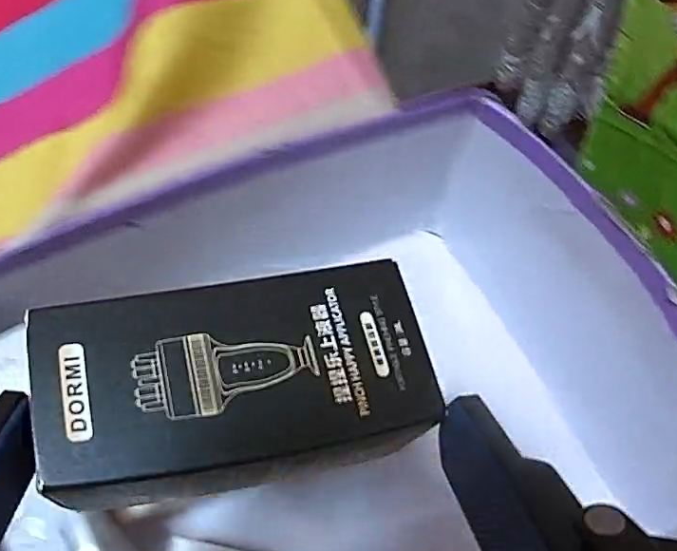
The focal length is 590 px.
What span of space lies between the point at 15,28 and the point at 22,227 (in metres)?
0.15

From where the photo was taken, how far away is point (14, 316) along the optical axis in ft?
0.73

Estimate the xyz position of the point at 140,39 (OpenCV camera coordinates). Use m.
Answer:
(-0.081, -0.100, 0.221)

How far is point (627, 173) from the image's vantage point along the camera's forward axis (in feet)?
1.73

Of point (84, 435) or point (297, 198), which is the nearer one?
point (84, 435)

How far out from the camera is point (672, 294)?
0.23 m

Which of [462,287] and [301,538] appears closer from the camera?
[301,538]

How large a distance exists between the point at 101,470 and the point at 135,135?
0.16 m

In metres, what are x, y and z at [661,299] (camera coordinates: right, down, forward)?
(0.146, 0.013, 0.234)

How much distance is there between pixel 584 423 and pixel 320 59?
0.24 m

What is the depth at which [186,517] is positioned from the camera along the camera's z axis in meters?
0.25

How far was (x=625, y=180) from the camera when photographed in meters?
0.53

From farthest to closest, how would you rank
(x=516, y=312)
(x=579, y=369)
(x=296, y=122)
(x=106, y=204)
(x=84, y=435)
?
(x=516, y=312)
(x=579, y=369)
(x=296, y=122)
(x=106, y=204)
(x=84, y=435)

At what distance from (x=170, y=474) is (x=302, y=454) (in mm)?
25

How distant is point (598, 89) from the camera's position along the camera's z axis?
938 mm

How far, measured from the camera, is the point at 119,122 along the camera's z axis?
0.21m

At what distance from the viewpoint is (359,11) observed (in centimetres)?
75.2

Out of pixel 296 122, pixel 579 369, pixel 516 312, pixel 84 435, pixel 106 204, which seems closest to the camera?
pixel 84 435

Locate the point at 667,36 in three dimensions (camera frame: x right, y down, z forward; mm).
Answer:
(293, -195, 417)

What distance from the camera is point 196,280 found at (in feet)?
0.95

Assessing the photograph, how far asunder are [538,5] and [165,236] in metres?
0.91

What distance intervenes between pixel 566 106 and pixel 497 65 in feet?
0.54

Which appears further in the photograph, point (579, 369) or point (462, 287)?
point (462, 287)
